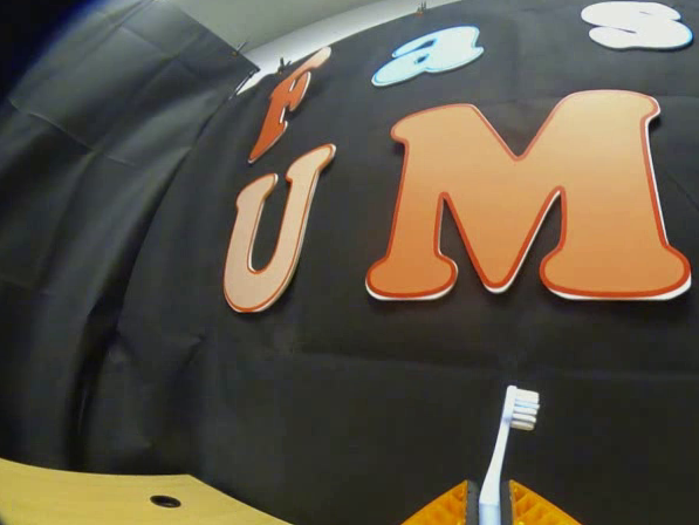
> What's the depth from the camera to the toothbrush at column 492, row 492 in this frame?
10.7 cm.
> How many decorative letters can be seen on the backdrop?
Five
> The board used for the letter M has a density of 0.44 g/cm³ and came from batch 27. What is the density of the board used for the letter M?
The board used for the letter M has a density of 0.44 g/cm³.
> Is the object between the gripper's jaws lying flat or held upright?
Held upright
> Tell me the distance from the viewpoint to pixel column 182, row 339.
Its depth is about 67.9 cm.
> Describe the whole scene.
A gripper with orange jaws holds a white toothbrush in front of a black backdrop. Decorative letters in orange, peach, pale blue and white are mounted on the backdrop, including a big M and a U. Part of a light wood-coloured surface with a dark round hole shows at the lower left.
